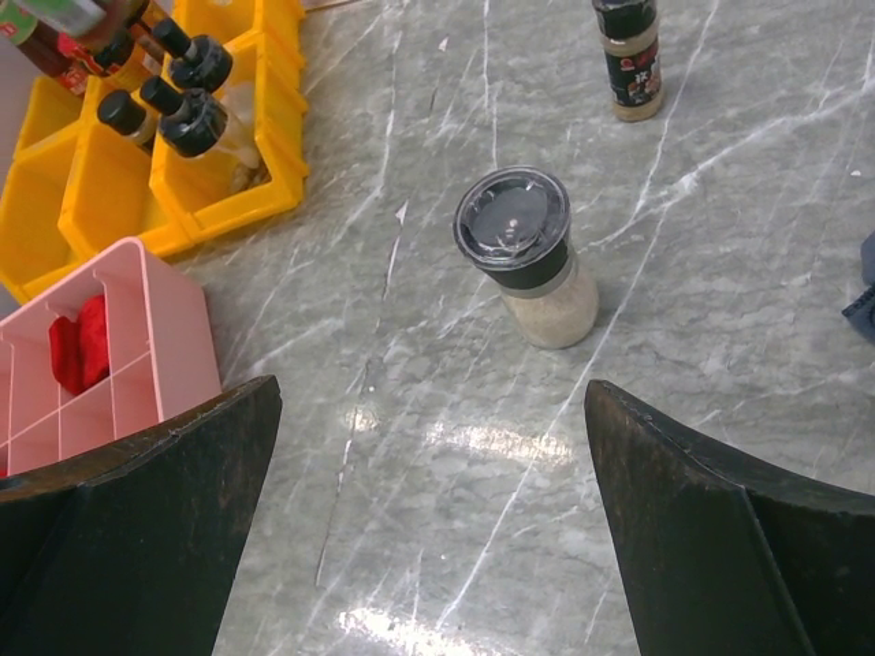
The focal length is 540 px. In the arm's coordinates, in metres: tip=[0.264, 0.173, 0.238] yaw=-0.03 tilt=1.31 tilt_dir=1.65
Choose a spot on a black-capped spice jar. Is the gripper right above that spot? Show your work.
Black-capped spice jar: at (624, 34)
Spot straight below the gripper: (581, 485)
Gap right in the picture ≈ 0.070 m
Gap up in the picture ≈ 0.278 m
Picture right, in the arm's axes = (cos(yaw), sin(yaw)) = (cos(-0.03), sin(-0.03)) = (1.000, -0.030)
Picture up, in the arm's axes = (-sin(yaw), cos(yaw)) = (0.030, 1.000)
Move = gap right · picture right + gap up · picture up = 0.070 · (1.000, -0.030) + 0.278 · (0.030, 1.000) = (0.078, 0.276) m
Goal = tip + move = (0.264, 0.173) + (0.078, 0.276) = (0.342, 0.449) m
Length of the move = √(0.078² + 0.276²) = 0.287 m
Lined up (within 0.02 m)? 0.287 ≥ 0.02, so no
